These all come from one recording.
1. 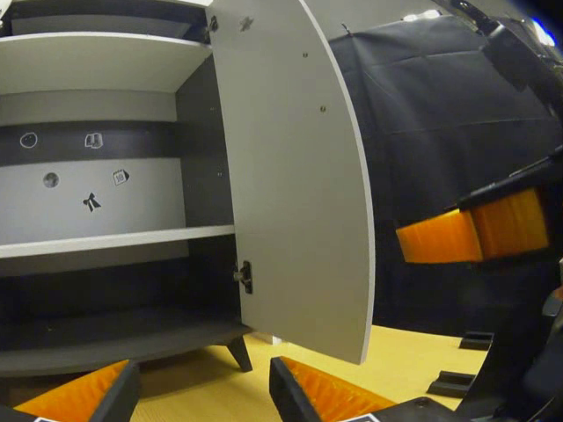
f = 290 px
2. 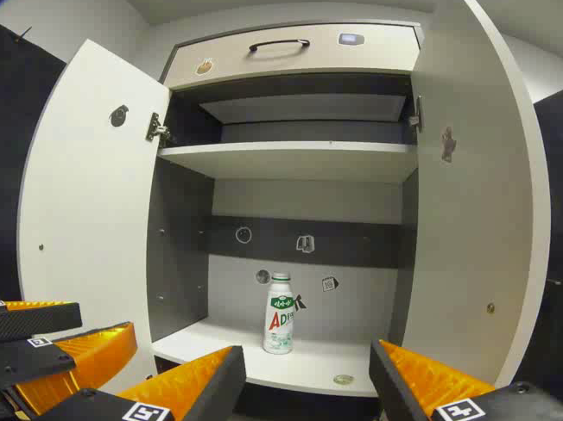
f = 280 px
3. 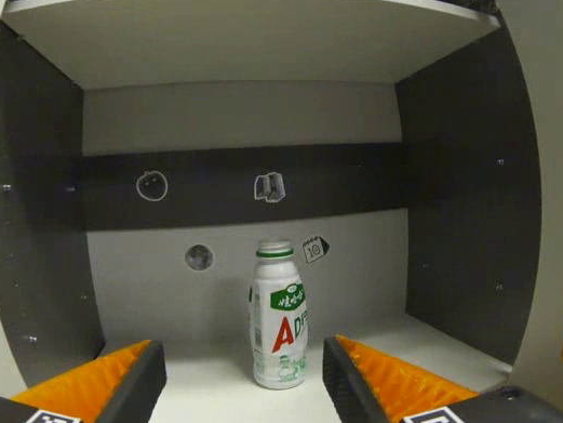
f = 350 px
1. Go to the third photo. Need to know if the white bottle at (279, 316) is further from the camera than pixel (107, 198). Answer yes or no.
No.
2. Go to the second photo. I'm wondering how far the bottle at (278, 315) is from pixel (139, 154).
16.8 inches.
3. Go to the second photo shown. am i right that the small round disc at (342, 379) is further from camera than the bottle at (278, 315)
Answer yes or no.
No.
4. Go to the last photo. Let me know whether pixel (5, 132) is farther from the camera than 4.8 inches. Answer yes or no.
Yes.
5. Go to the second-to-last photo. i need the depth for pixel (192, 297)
24.4 inches.
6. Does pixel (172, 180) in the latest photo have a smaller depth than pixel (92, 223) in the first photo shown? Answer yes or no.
Yes.
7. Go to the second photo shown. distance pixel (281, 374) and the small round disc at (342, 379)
4.3 inches.
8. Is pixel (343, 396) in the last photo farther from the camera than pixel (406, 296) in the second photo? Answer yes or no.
No.
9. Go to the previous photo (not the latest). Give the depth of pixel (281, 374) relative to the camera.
16.0 inches.
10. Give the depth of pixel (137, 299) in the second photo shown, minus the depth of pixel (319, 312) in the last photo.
-3.7 inches.
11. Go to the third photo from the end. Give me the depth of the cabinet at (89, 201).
21.7 inches.
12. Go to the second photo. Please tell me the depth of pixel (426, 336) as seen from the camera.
9.9 inches.
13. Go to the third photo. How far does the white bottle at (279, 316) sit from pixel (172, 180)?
10.1 inches.
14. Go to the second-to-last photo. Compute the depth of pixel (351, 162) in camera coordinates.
19.0 inches.
